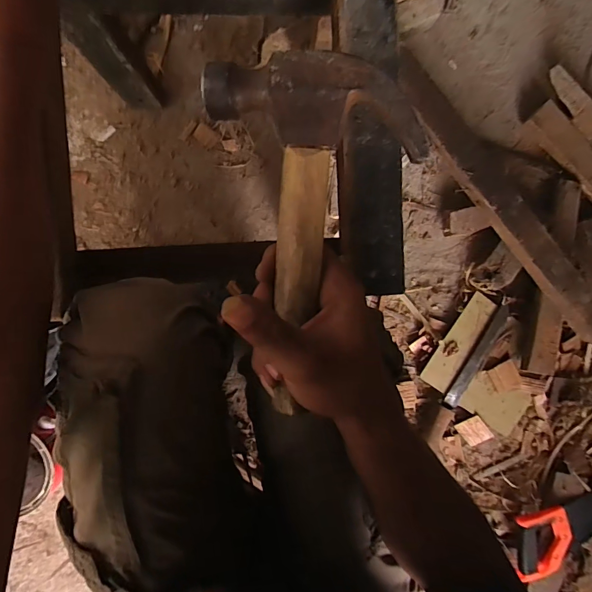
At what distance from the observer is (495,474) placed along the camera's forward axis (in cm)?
81.5

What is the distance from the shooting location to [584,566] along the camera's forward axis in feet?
2.81

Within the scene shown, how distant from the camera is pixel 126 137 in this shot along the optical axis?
0.72 metres

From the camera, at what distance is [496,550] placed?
34.3 cm

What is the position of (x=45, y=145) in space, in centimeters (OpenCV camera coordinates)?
(-20.8, -12.5, 32.9)

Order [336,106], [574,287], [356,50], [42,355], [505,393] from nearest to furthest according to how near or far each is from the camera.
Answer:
1. [336,106]
2. [42,355]
3. [356,50]
4. [574,287]
5. [505,393]

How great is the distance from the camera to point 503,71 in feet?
2.46

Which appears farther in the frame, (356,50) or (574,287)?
(574,287)

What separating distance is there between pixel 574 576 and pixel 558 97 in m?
0.99

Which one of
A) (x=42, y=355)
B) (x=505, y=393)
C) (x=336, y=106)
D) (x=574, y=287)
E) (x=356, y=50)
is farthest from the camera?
(x=505, y=393)

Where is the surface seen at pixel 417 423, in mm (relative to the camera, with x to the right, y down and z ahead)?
(243, 253, 789)

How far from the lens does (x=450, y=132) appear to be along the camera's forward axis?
2.157 feet

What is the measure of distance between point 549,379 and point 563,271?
22.7 cm

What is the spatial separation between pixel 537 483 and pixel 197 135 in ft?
3.20

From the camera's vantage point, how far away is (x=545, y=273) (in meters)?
0.70

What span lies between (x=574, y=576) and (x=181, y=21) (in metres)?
1.37

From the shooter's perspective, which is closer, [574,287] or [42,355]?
[42,355]

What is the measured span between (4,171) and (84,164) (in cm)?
50.0

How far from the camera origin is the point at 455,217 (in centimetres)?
73.8

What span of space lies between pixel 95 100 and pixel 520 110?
0.79 m

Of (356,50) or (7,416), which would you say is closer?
(7,416)

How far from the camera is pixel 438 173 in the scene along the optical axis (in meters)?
0.76

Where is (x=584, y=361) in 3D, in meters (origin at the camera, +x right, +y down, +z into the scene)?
(0.593, 0.134, 0.810)
